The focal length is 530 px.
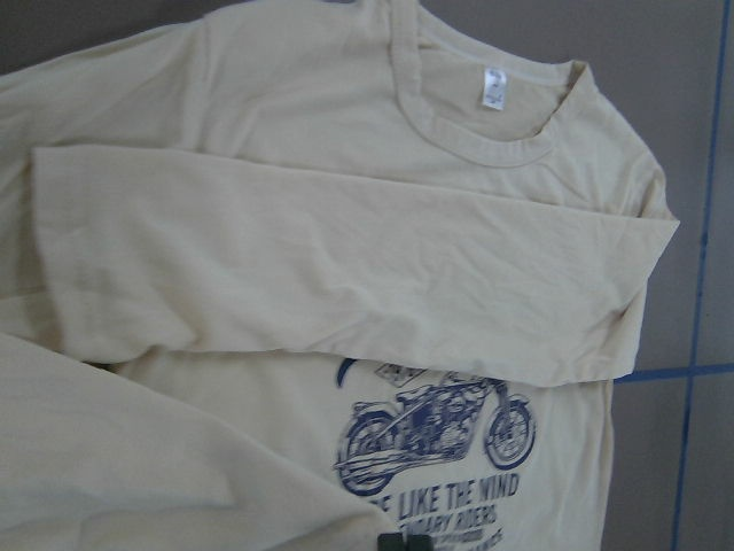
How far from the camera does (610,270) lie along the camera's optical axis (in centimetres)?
43.8

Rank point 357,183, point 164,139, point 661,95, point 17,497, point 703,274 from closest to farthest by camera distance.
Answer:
point 17,497 → point 164,139 → point 357,183 → point 661,95 → point 703,274

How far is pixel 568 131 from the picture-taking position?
0.41 meters

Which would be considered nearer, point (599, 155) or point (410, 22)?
point (410, 22)

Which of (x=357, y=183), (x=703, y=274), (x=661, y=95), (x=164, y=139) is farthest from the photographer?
(x=703, y=274)

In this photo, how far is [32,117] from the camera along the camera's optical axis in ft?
0.75

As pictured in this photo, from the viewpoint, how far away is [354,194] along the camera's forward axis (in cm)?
31.4

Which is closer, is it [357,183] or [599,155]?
[357,183]

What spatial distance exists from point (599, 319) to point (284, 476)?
320 mm

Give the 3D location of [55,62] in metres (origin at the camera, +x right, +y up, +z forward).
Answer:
(-0.136, 0.094, 0.231)

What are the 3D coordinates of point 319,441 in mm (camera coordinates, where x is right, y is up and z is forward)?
(-28, -94, 310)

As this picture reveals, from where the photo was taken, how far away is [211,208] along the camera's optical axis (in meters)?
0.27

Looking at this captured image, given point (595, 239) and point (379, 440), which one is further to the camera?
point (595, 239)

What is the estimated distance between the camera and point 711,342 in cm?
55.7

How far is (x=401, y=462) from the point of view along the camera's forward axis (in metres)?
0.34

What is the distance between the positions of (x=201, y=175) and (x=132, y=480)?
0.477ft

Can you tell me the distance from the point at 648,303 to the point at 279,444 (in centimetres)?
37.0

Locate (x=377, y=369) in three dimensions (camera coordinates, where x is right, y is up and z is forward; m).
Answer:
(0.006, -0.056, 0.330)

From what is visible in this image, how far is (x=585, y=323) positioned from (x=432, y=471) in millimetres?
172

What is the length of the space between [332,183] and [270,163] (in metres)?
0.04

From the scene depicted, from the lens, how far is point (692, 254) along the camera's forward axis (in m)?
0.53

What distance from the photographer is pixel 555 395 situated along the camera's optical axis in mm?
420

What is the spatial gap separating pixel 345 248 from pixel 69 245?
141 mm
